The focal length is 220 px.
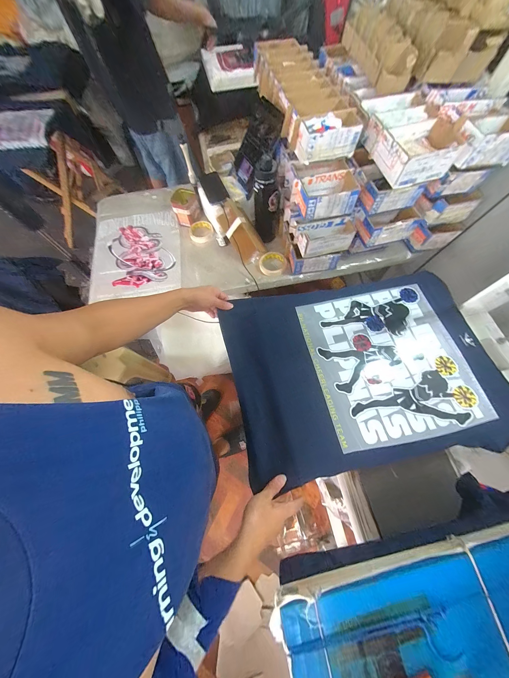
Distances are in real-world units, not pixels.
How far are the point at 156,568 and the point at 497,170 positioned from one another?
1.134 m

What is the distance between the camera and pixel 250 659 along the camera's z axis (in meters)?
0.968

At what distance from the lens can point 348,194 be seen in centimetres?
62.4

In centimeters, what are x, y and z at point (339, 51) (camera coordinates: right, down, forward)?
(27.2, -92.4, 71.9)

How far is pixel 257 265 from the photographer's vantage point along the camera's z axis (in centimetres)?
82.9

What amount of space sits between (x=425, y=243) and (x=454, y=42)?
48.0 centimetres

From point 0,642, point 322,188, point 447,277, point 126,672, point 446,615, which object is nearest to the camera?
point 0,642

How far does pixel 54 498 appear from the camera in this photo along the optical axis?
0.511ft

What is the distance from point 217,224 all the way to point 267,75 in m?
0.498

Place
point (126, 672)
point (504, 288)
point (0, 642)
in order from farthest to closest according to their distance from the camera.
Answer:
1. point (504, 288)
2. point (126, 672)
3. point (0, 642)

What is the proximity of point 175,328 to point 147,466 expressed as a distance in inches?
35.42

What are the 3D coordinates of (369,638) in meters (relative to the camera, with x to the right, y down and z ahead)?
(0.164, 0.427, 0.319)

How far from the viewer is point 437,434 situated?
0.469 meters

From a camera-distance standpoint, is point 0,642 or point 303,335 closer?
point 0,642

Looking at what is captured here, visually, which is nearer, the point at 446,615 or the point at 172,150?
the point at 446,615

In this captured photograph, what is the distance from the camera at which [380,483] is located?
1.716 ft

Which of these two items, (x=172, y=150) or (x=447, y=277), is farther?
(x=172, y=150)

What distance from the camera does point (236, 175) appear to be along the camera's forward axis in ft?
2.821

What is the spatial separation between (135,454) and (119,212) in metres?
1.113

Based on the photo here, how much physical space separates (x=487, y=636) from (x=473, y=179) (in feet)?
3.223

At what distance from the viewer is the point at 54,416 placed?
17.9cm

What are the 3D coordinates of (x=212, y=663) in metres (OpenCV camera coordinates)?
(-0.183, 1.406, 0.968)

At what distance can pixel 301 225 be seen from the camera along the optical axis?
0.682 m
